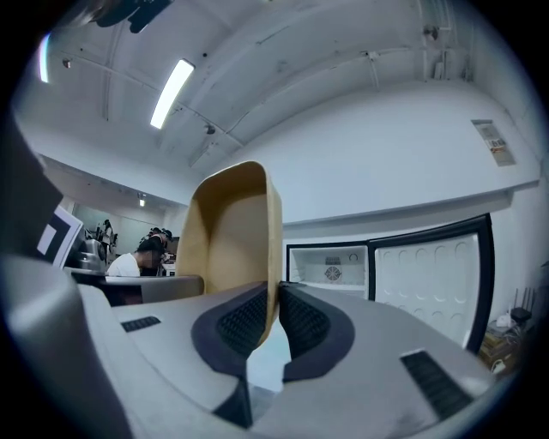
Order the point at (215,143) and the point at (300,207) by distance to the camera: which is closest?
Answer: the point at (300,207)
what depth is the point at (230,116) at
Answer: 1.7 meters
How far off is the point at (204,169) from whoever took this picture?
Answer: 3.0 meters
Estimate depth: the point at (292,233).
Answer: 1.3 meters
Depth comparison between the point at (339,195) and the point at (259,179): which is farther?
Answer: the point at (339,195)
What is the Euclidean distance between the point at (292,233) and the point at (259,179)?
Answer: 1.2 meters
Give an estimate of the distance between the point at (300,207) and the point at (230,116).
Answer: 1.9 meters
